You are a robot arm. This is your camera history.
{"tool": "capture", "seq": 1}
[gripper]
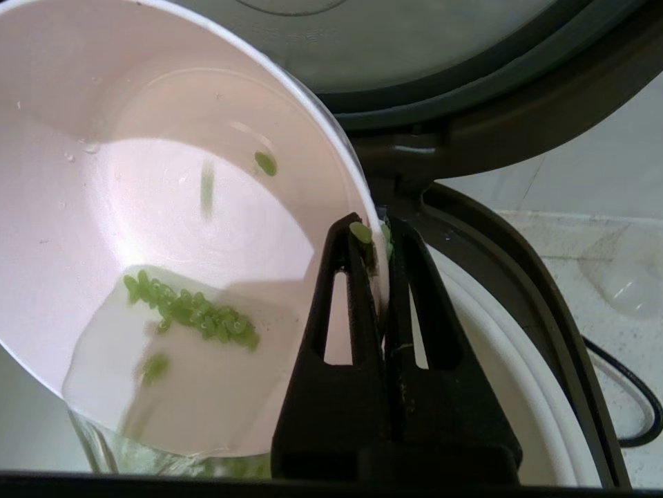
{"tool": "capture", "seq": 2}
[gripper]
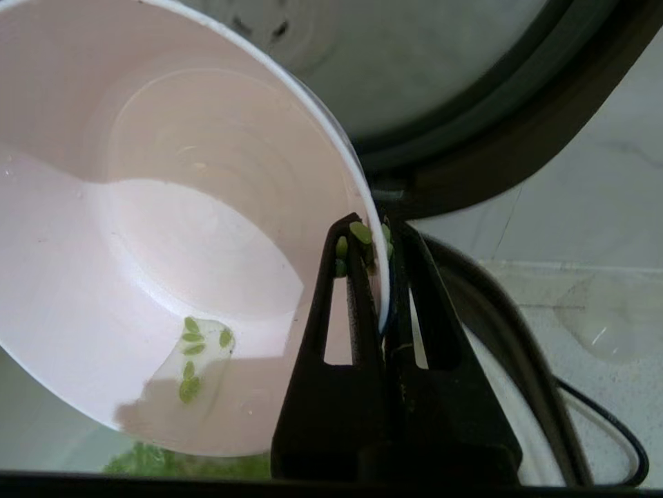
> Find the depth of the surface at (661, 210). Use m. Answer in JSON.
{"answer_m": 0.415}
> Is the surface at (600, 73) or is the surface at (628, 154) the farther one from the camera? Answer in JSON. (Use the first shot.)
{"answer": "surface at (628, 154)"}
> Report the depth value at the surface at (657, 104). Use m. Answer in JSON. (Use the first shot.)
{"answer_m": 0.351}
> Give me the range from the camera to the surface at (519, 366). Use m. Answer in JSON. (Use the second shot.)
{"answer_m": 0.208}
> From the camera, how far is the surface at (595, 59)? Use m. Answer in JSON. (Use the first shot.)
{"answer_m": 0.150}
